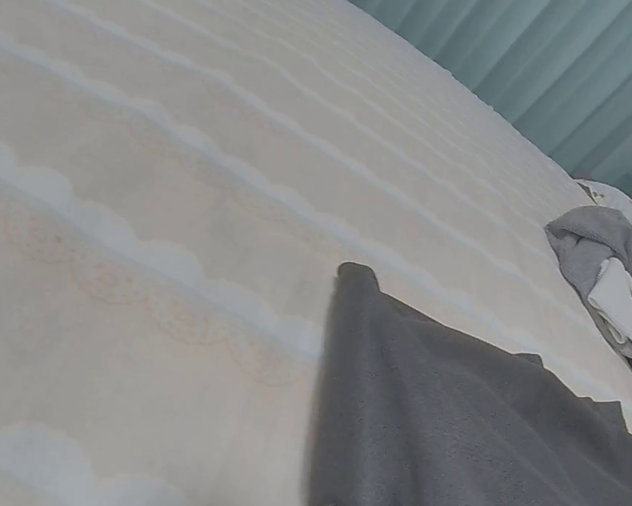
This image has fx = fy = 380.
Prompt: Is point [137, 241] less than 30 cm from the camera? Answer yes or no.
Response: yes

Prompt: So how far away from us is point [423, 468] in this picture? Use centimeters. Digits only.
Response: 10.0

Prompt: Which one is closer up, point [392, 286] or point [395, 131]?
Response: point [392, 286]

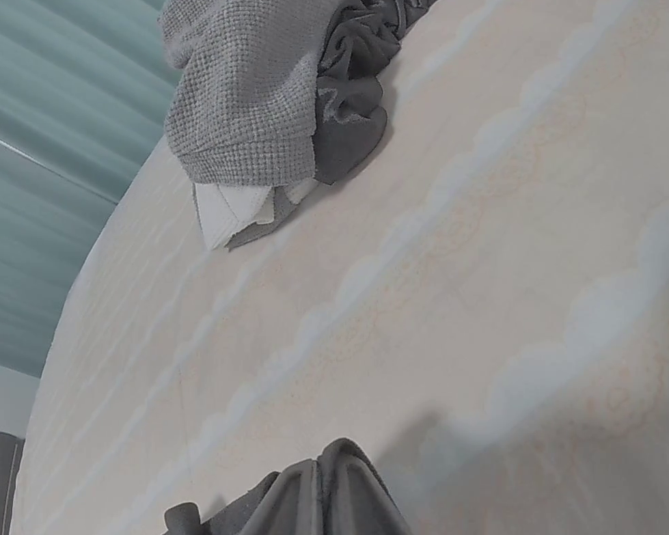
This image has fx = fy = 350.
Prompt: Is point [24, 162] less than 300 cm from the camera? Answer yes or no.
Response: yes

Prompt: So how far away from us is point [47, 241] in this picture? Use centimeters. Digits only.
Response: 142.7

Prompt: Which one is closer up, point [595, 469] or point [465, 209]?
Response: point [595, 469]

